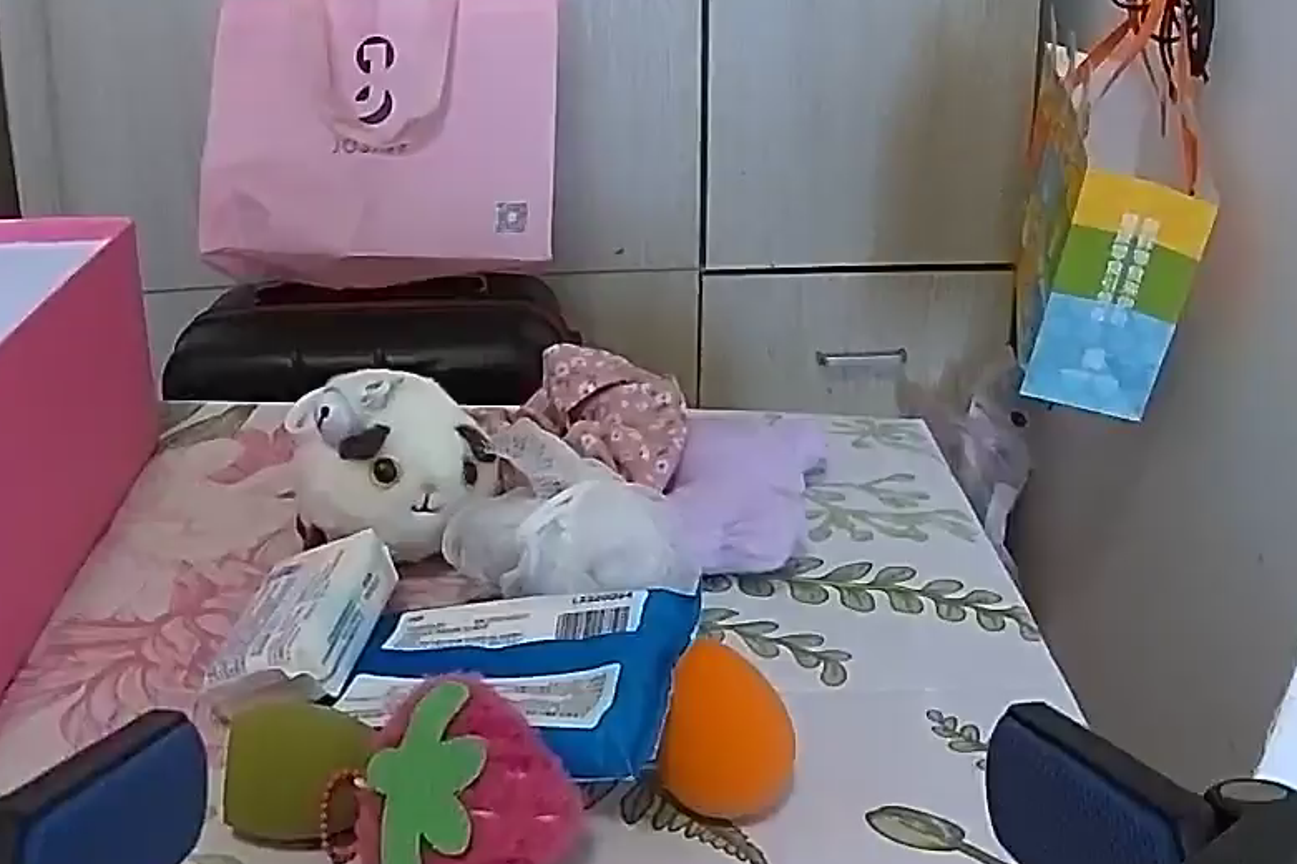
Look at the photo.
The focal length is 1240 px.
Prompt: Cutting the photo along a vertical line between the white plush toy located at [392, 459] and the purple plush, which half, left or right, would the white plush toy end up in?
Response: left

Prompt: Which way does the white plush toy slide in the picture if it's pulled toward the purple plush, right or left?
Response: right

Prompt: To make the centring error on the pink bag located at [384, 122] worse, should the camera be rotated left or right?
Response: right

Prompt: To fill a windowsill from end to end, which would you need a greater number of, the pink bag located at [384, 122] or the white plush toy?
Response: the white plush toy

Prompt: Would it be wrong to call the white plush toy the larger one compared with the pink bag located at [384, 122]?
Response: yes

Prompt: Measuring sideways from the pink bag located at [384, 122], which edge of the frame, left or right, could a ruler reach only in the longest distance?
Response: right

